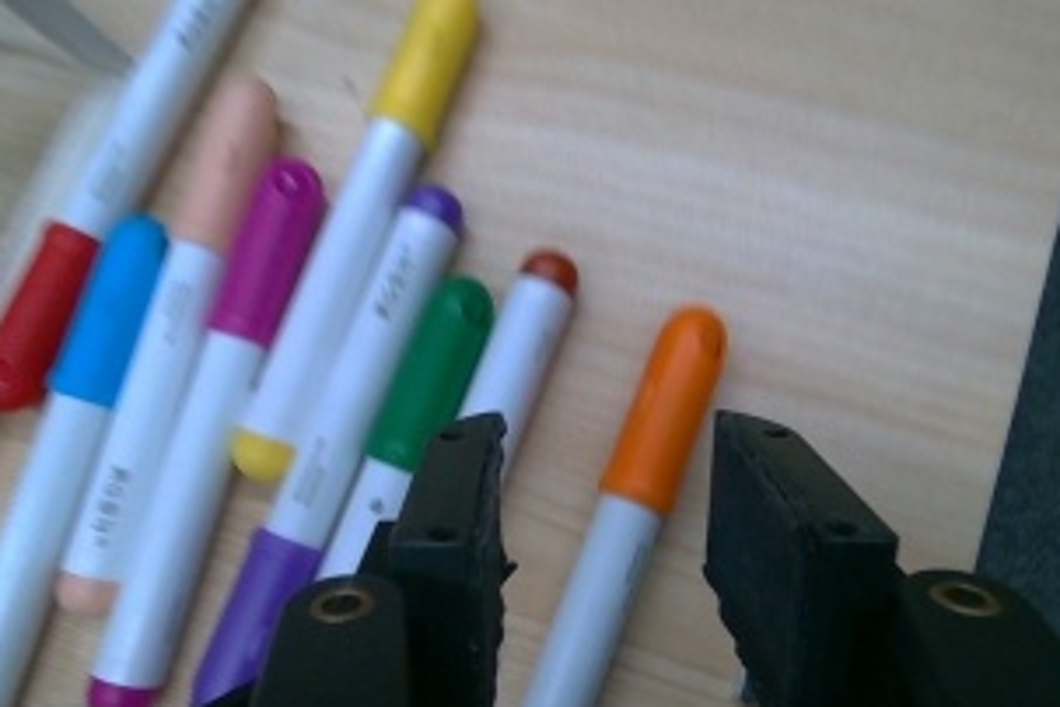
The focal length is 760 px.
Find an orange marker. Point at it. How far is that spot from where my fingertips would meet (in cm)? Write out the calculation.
Where the fingertips would meet: pixel (601, 464), depth ≈ 11.2 cm
Orange marker: pixel (624, 509), depth ≈ 16.3 cm
Ahead = object depth − fingertip depth = 16.3 − 11.2 = 5.1 cm
Right of the fingertips ≈ 0.9 cm
Down from the fingertips ≈ 1.3 cm
Straight-line distance = √(ahead² + right² + down²) = √(5.1² + 0.9² + 1.3²) = 5.3 cm
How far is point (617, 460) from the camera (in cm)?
16.6
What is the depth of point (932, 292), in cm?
18.1
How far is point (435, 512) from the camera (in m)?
0.078
